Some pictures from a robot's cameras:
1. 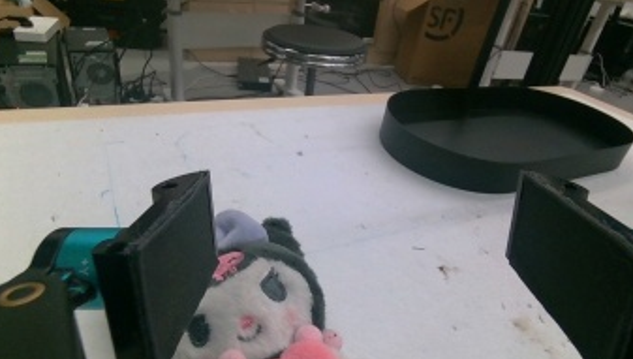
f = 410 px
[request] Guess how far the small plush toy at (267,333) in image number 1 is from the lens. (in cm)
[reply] 13.4 cm
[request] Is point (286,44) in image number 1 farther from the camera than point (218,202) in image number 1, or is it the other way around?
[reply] point (286,44) in image number 1
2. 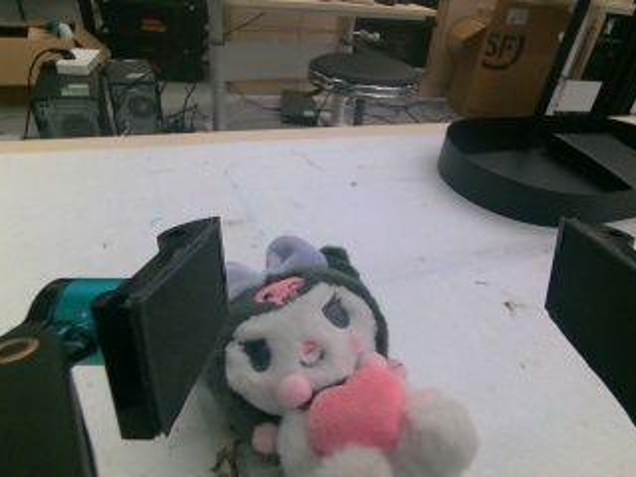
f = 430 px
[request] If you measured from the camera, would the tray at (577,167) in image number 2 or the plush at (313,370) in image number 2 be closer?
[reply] the plush
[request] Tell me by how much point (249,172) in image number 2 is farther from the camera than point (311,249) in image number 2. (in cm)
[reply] 16.5 cm
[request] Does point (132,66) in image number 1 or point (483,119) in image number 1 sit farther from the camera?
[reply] point (132,66) in image number 1
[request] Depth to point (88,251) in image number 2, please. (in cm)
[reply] 24.1 cm
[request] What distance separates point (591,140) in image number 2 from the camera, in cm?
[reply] 47.0 cm
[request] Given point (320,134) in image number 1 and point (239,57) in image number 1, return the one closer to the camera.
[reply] point (320,134) in image number 1
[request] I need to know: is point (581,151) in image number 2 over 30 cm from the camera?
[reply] yes
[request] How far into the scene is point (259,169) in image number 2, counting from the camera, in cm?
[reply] 34.8 cm
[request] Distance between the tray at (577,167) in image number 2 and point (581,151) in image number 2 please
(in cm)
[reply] 1.6 cm
